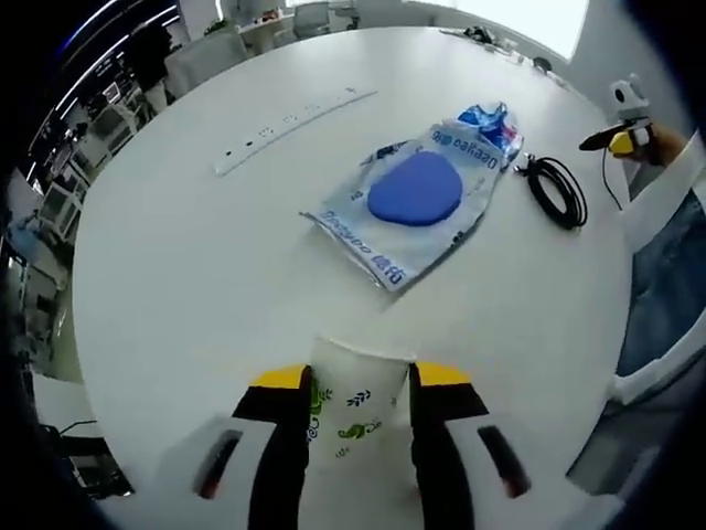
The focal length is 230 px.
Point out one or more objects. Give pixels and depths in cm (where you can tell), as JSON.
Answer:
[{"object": "long white power strip", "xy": [292, 124], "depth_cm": 28.5}, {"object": "clear plastic bag", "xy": [425, 199]}, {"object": "white paper cup", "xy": [351, 414], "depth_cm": 9.7}, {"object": "round white table", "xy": [166, 276], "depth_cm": 19.7}, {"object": "coiled black cable", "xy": [557, 190]}]

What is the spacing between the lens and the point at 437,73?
37.8 cm

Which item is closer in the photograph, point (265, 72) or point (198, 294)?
point (198, 294)

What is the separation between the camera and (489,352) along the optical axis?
16.5cm

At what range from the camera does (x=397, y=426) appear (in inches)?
5.70

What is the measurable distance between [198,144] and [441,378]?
454 millimetres

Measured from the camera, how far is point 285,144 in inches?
10.48

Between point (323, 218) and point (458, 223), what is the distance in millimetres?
121

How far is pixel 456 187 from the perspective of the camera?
21.2cm

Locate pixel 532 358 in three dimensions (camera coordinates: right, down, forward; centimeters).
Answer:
(15.8, 8.8, 15.8)

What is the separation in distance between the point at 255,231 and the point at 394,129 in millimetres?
217

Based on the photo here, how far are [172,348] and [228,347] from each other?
0.077 meters

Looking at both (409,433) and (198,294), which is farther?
(198,294)

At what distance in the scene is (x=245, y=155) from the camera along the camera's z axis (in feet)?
0.863

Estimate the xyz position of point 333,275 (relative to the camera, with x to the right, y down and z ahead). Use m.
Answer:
(-0.023, 0.011, 0.195)

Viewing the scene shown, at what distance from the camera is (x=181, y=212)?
0.231 metres

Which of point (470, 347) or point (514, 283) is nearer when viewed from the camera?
point (470, 347)

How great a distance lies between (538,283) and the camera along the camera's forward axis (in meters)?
0.187
